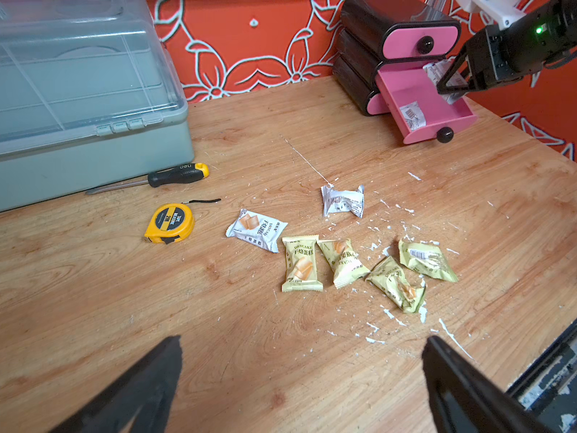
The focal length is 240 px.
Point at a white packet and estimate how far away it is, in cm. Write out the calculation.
Location: (255, 227)
Endpoints: (234, 222), (279, 237)
Span in pixels = √((279 - 234)² + (237 - 222)²) = 47 px
Physical span ≈ 7.4 cm
Distance = focal length × physical span / span in pixels = 240 × 7.4 / 47 = 37.8 cm
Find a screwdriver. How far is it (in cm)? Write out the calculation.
Location: (185, 173)
Endpoints: (87, 190), (208, 170)
Span in pixels = √((208 - 87)² + (190 - 170)²) = 123 px
Physical span ≈ 20.0 cm
Distance = focal length × physical span / span in pixels = 240 × 20.0 / 123 = 39.0 cm
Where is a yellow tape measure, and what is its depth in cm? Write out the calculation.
Location: (171, 224)
Endpoints: (163, 242), (181, 204)
Span in pixels = √((181 - 163)² + (242 - 204)²) = 42 px
Physical span ≈ 6.0 cm
Distance = focal length × physical span / span in pixels = 240 × 6.0 / 42 = 34.3 cm
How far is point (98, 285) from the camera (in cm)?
31.5
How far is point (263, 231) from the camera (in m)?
0.361
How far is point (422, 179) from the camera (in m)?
0.468
